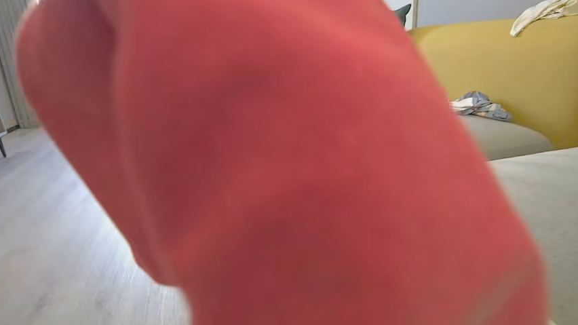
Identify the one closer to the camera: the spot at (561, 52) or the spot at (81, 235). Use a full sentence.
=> Comparing the spot at (561, 52) with the spot at (81, 235), the nearer to the camera is the spot at (561, 52).
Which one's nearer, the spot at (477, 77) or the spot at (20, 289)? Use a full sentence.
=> Measured from the camera, the closer of the spot at (477, 77) and the spot at (20, 289) is the spot at (20, 289).
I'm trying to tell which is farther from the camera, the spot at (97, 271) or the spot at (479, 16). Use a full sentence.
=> Comparing the spot at (97, 271) with the spot at (479, 16), the object at greater depth is the spot at (479, 16).
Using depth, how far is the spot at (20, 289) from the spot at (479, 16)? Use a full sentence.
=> The estimated distance from the spot at (479, 16) to the spot at (20, 289) is 1.994 metres.
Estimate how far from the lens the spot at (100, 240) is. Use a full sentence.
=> From where the picture was taken, the spot at (100, 240) is about 1.231 metres away.
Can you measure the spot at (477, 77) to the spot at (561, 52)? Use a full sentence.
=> The vector from the spot at (477, 77) to the spot at (561, 52) has a length of 0.303 metres.
